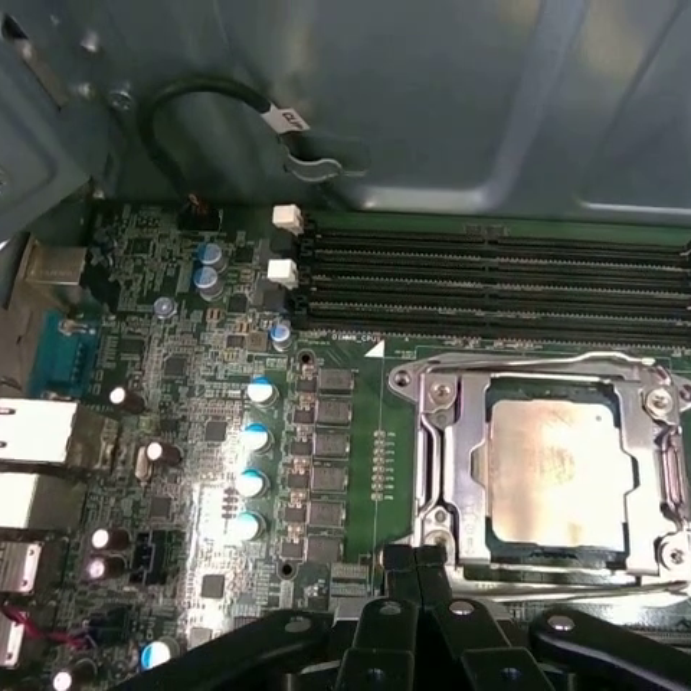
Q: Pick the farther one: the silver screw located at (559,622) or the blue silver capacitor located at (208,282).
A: The blue silver capacitor.
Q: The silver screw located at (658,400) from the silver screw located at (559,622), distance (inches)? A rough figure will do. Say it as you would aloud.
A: Four inches.
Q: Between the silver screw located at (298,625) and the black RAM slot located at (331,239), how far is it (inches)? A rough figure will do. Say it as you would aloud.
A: Five inches.
